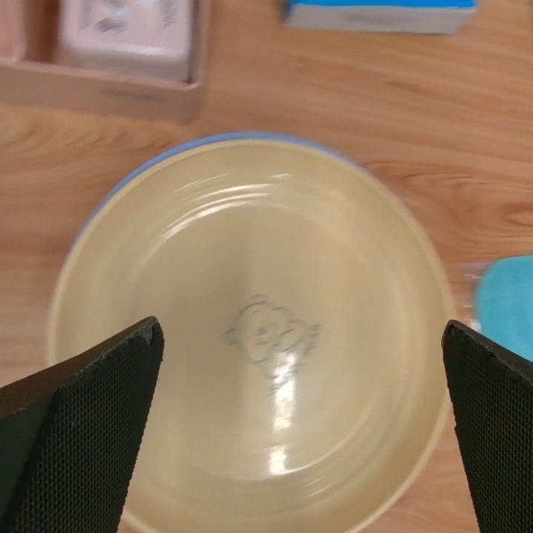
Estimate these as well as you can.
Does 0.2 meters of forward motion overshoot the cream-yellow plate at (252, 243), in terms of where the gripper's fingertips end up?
yes
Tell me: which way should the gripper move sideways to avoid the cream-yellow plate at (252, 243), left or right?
right
